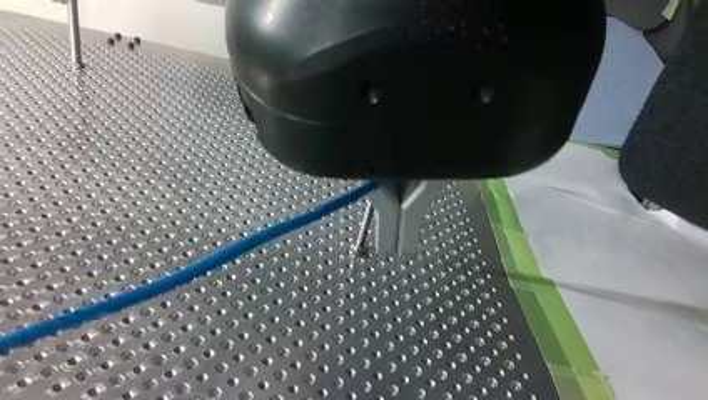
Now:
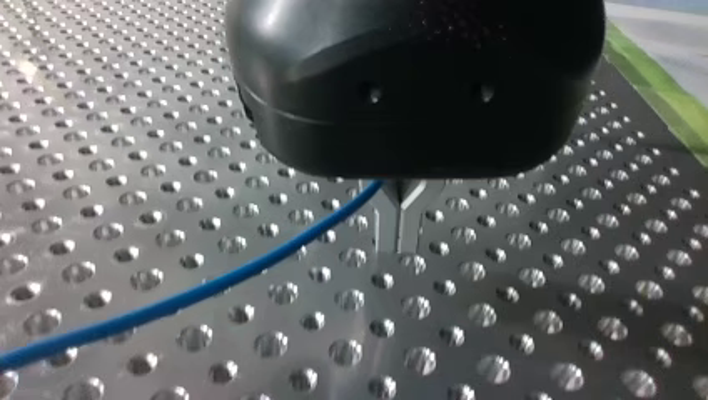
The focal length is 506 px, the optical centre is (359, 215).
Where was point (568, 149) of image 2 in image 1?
[443, 273]
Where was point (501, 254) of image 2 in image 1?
[401, 337]
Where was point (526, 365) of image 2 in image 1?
[404, 388]
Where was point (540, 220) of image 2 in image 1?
[421, 319]
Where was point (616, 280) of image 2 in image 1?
[448, 352]
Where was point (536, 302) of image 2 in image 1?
[412, 361]
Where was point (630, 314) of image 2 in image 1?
[449, 367]
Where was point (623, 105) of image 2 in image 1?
[481, 240]
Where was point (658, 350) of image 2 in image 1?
[456, 383]
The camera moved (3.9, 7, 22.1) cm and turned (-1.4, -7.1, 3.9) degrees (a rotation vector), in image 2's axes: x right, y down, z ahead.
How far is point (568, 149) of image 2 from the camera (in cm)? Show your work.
Same point in image 1: (443, 273)
Lens distortion: small
Corrected for the turn = (443, 273) rotated by (1.4, 7.1, -3.9) degrees = (512, 254)
Parallax in y = 254 − 149 = 105 px
Pixels from centre = 254 − 215 = 39 px
Depth = (focal length × move down − pixels from centre × move ahead) / parallax = (506 × 7 − 39 × 22.1) / 105 = (3542 − 861.9) / 105 = 2680.1 / 105 = 25.5 cm
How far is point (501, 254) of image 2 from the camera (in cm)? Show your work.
Same point in image 1: (401, 337)
Lens distortion: small
Corrected for the turn = (401, 337) rotated by (1.4, 7.1, -3.9) degrees = (473, 321)
Parallax in y = 321 − 254 = 67 px
Pixels from centre = 321 − 215 = 106 px
Depth = (focal length × move down − pixels from centre × move ahead) / parallax = (506 × 7 − 106 × 22.1) / 67 = (3542 − 2342.6) / 67 = 1199.4 / 67 = 17.9 cm
